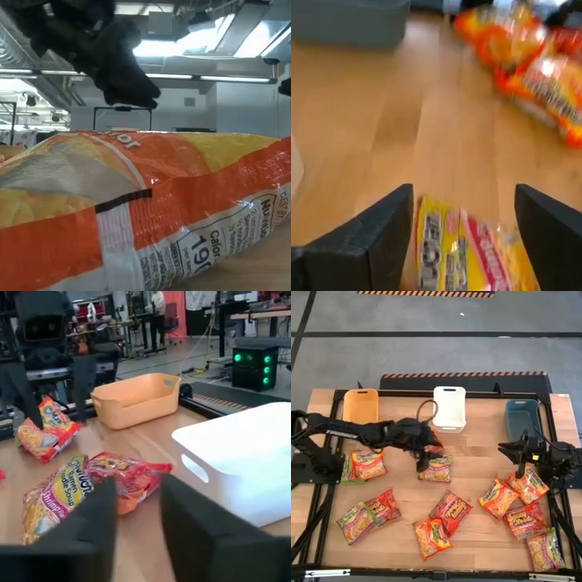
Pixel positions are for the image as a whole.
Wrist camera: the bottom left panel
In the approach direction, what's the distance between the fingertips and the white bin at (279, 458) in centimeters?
About 28.2 cm along the axis.
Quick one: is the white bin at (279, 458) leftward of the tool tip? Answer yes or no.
no
